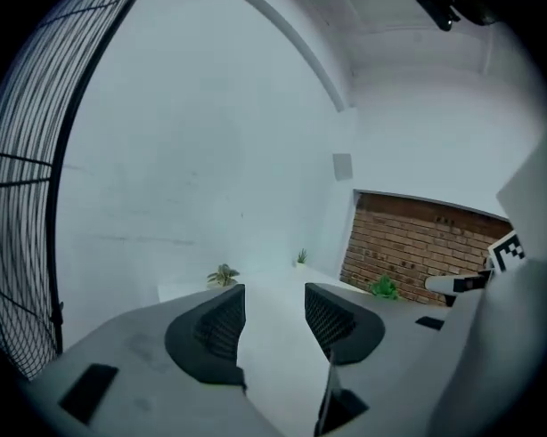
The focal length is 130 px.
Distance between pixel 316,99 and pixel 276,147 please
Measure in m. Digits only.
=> 0.581
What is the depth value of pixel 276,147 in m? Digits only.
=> 0.544
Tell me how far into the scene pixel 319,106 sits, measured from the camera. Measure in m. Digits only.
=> 0.737
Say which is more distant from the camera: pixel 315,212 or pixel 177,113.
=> pixel 315,212
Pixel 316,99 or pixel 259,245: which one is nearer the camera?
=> pixel 259,245
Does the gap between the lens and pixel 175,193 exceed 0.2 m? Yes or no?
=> Yes
